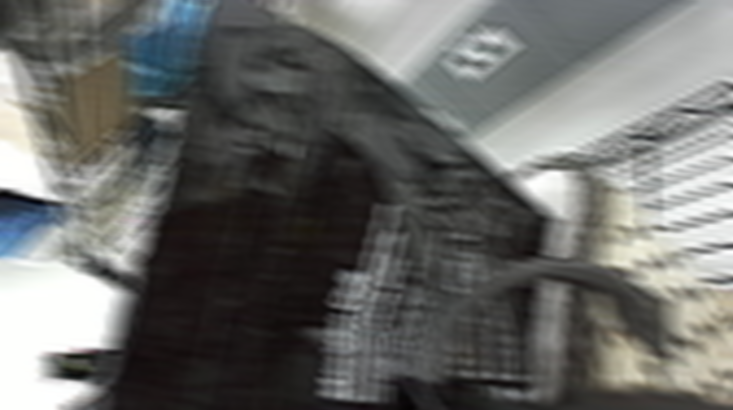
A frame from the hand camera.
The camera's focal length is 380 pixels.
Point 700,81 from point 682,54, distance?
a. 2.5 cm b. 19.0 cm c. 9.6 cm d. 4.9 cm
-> d. 4.9 cm
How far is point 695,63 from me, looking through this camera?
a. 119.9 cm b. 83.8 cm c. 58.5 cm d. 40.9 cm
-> d. 40.9 cm
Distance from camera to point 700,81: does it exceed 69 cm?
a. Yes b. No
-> b. No
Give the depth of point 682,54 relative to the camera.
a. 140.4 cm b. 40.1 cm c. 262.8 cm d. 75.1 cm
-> b. 40.1 cm
